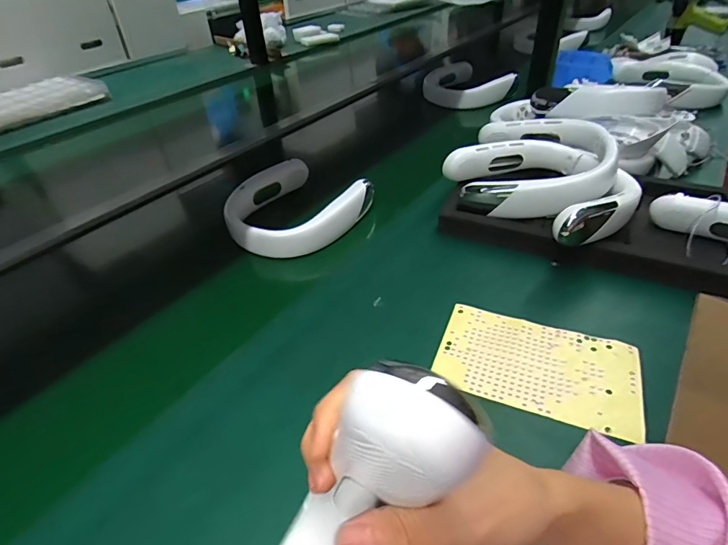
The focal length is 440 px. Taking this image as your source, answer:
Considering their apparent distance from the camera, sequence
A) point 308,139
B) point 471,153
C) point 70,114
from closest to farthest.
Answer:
point 471,153 → point 70,114 → point 308,139

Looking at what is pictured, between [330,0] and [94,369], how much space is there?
6.937 feet

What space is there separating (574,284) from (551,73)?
62.8 cm

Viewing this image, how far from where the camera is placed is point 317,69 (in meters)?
2.168

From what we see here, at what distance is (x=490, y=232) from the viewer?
1.906 ft

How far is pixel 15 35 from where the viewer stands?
1.230 m

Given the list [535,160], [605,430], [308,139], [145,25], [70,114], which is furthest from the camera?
[308,139]

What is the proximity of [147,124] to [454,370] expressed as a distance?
1.572 metres

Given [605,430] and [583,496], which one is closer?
[583,496]

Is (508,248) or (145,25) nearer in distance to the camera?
(508,248)

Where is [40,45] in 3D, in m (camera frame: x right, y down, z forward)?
(-0.941, -0.661, 1.282)

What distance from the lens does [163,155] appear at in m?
1.648

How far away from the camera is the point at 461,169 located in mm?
634

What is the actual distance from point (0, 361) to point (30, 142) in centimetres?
95.7

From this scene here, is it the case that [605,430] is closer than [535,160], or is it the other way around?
[605,430]

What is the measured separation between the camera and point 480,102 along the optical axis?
1.039m

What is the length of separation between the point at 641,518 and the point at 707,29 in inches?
59.37

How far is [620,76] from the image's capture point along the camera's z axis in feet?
3.419

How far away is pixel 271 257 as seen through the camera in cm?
60.7

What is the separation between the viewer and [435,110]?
1.129m

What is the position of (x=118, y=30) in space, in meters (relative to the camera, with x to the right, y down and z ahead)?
(-0.788, -0.778, 1.414)

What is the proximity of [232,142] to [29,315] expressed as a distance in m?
1.241

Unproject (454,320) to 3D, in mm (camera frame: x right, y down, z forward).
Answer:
(101, 53, 491)
